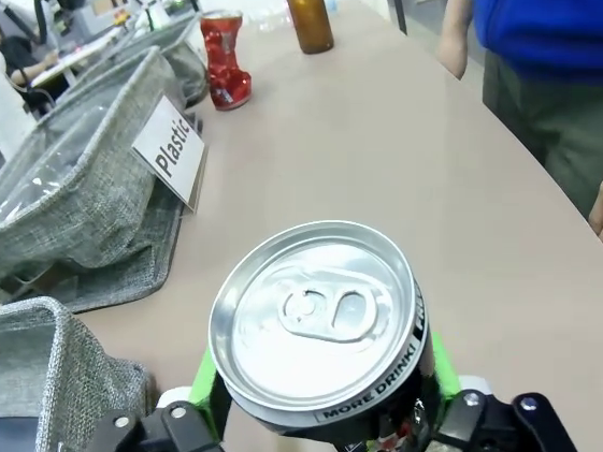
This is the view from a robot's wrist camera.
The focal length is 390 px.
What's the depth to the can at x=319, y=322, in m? 0.091
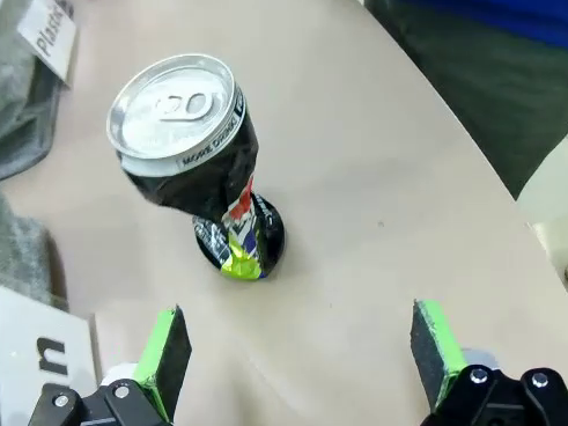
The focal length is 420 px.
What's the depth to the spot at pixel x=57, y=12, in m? 0.377
